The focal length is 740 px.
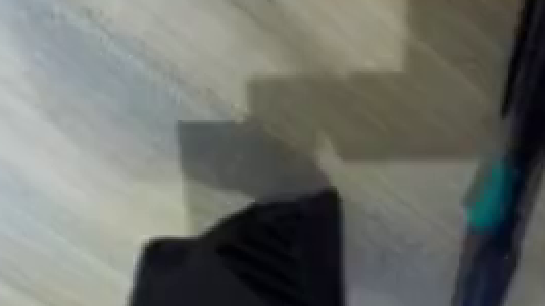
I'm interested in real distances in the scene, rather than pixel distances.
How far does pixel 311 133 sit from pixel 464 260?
6.2 cm

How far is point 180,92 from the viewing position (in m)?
0.188

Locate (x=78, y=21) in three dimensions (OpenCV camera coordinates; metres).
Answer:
(-0.045, -0.031, 0.179)

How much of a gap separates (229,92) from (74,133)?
0.042m

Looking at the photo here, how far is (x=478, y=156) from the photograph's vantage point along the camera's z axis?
196 millimetres

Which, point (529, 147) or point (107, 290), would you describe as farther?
point (107, 290)

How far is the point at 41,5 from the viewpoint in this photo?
0.580ft

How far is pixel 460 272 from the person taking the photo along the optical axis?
0.217 m

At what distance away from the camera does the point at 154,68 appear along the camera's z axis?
18.5 centimetres

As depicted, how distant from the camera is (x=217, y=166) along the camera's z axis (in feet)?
0.657

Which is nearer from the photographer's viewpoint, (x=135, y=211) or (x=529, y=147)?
(x=529, y=147)

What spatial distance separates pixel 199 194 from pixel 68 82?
46mm

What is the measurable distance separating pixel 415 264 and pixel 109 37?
4.24 inches

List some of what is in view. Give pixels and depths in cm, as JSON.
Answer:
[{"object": "dark pen", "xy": [533, 113], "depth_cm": 17.9}]

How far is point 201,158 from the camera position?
0.199 meters

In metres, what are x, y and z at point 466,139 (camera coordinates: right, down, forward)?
(0.051, -0.003, 0.193)

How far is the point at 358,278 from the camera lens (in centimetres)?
22.1

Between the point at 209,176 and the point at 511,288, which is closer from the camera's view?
the point at 209,176
